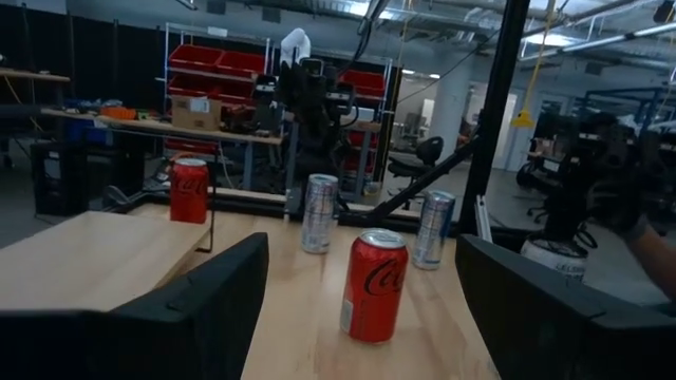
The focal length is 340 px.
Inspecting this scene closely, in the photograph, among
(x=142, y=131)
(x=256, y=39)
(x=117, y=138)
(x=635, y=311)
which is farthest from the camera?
(x=256, y=39)

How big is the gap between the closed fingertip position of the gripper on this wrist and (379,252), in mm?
257

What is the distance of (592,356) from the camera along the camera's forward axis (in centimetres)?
6.1

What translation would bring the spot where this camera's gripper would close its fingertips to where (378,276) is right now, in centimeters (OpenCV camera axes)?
(3.1, 6.9, 25.4)

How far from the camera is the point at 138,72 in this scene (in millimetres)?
3811

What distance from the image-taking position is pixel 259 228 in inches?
27.14

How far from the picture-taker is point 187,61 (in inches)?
143.77

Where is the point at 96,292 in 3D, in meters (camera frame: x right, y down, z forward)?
(-0.246, 0.100, 0.341)

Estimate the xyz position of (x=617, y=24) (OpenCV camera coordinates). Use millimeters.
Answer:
(3499, -2132, 4271)

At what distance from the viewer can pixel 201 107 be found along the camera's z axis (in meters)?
2.966

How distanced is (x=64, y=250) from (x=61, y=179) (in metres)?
3.326

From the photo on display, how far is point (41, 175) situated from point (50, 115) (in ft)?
1.855

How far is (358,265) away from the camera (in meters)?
0.373

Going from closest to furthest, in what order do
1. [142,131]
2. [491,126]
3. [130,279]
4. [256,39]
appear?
[130,279], [491,126], [142,131], [256,39]

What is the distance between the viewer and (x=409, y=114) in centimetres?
479.3

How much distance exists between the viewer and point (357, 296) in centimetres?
37.8

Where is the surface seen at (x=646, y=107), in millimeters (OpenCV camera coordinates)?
(3949, -1113, 4354)

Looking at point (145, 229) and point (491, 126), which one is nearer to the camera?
point (145, 229)

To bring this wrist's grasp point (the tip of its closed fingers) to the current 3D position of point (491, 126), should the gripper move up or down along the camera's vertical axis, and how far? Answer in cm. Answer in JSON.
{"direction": "up", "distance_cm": 16.3}

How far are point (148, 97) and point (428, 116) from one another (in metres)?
3.556

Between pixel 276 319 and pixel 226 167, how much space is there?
319.2 cm

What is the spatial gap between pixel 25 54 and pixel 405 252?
15.812ft

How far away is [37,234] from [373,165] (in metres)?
3.304

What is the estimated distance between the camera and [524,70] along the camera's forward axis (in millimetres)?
4381

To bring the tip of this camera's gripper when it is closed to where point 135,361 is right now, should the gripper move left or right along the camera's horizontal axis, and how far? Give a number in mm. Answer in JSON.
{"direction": "left", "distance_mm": 36}

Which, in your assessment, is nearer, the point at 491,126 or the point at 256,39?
the point at 491,126

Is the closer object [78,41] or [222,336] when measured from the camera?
[222,336]
